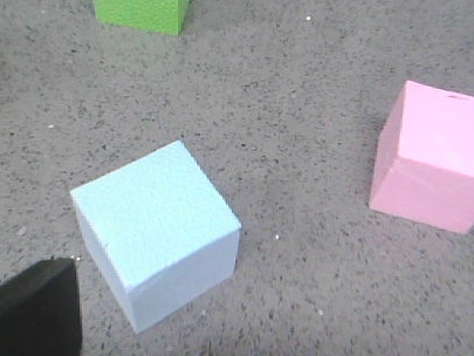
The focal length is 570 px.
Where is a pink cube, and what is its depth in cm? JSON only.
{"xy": [441, 156], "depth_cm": 31.8}
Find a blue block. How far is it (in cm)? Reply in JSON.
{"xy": [160, 232], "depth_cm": 26.6}
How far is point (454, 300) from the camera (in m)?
0.335
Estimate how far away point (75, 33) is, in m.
0.411
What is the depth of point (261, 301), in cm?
31.8
